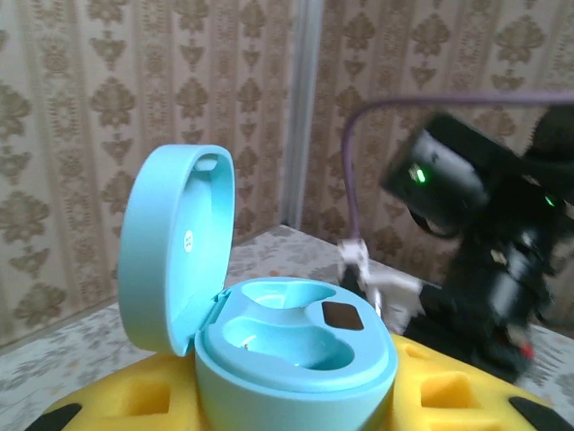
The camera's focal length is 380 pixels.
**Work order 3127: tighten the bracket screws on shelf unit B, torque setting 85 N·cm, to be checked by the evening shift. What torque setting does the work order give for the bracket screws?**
The work order gives a torque setting of 85 N·cm.

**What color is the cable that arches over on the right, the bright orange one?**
Purple

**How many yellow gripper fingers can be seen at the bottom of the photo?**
Two fingers

**What's the depth of the point at x=489, y=396 in this frame (cm)?**
6.2 cm

**The point at x=526, y=146 or the blue charging case at x=302, y=370, farther from camera?**
the point at x=526, y=146

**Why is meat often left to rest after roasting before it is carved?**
Resting helps the meat hold on to its juices, so less runs out when it is cut.

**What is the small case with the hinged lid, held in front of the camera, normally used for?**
It is normally used for storing and charging a pair of wireless earbuds.

